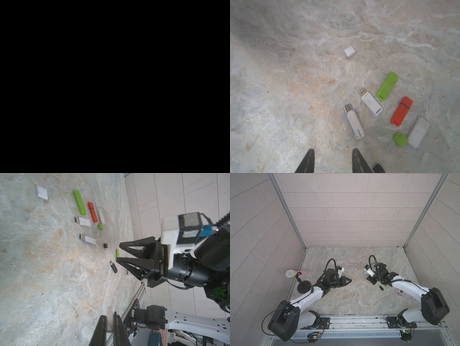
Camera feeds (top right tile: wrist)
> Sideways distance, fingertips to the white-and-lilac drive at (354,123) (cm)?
About 3.7 cm right, I think.
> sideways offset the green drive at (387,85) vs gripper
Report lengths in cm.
Just about 10.7 cm right.
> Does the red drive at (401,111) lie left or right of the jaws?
The red drive at (401,111)? right.
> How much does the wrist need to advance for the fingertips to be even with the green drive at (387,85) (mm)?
About 131 mm, forward only.
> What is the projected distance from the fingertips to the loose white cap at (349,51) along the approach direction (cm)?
17.2 cm from the fingertips.
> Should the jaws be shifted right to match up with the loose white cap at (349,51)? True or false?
true
